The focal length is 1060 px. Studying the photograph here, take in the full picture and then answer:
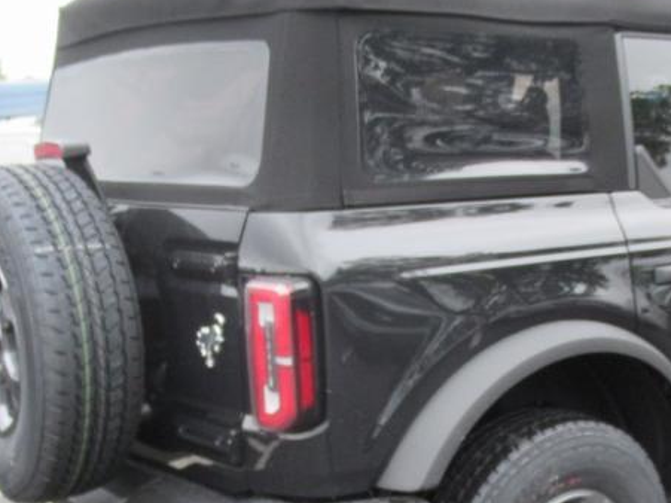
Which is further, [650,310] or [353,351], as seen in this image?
[650,310]

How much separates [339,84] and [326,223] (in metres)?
0.32

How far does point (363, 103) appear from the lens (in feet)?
7.92

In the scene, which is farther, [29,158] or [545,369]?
[29,158]

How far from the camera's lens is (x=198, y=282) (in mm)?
2465

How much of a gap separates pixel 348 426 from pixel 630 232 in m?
0.94

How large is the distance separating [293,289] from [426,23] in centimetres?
75

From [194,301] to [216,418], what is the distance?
0.90ft

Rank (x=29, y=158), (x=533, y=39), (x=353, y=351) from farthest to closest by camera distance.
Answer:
(x=29, y=158), (x=533, y=39), (x=353, y=351)

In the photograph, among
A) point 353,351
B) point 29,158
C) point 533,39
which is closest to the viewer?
point 353,351

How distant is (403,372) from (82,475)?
0.78m

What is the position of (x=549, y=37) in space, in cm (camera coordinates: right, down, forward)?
(55, -55, 271)

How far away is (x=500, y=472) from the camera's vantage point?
239 centimetres

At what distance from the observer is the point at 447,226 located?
2426mm

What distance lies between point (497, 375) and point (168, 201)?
0.90 meters

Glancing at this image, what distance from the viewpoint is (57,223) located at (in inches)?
96.4

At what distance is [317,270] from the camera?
7.29ft

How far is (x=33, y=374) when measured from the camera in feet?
7.87

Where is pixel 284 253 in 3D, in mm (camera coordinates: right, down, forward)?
(-102, 6, 2256)

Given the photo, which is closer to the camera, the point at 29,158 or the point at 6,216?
the point at 6,216

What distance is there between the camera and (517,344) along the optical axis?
244 centimetres

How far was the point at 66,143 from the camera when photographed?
2881mm

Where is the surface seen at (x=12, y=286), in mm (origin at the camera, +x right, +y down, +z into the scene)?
(-698, 80, 2440)
